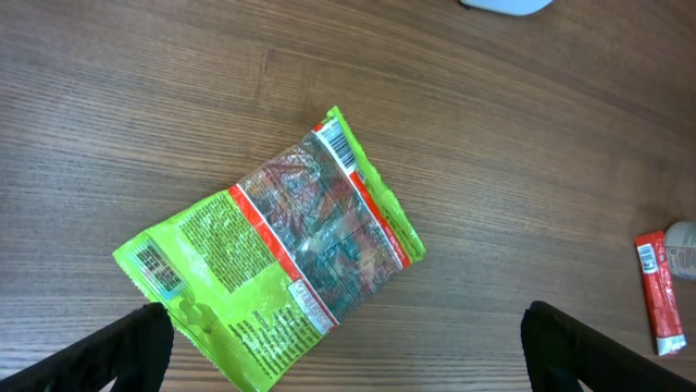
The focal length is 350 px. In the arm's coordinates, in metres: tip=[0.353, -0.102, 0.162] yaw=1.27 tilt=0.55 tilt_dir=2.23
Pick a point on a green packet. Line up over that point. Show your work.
Green packet: pixel (272, 250)
Where the gripper would land: (272, 241)
Offset right in the image ≈ 0.000 m
Offset up in the image ≈ -0.006 m
Image right, in the arm's axes = (cos(yaw), sin(yaw)) = (cos(1.27), sin(1.27)) = (0.296, 0.955)
Image up, in the arm's axes = (-sin(yaw), cos(yaw)) = (-0.955, 0.296)
Move = offset right × image right + offset up × image up = 0.000 × (0.296, 0.955) + (-0.006) × (-0.955, 0.296) = (0.006, -0.002) m
New position = tip + move = (0.353, -0.102) + (0.006, -0.002) = (0.359, -0.104) m
Length of the move = √(0.006² + (-0.002)²) = 0.006 m
Lined up to begin with (within 0.02 m)? 0.006 < 0.02, so yes
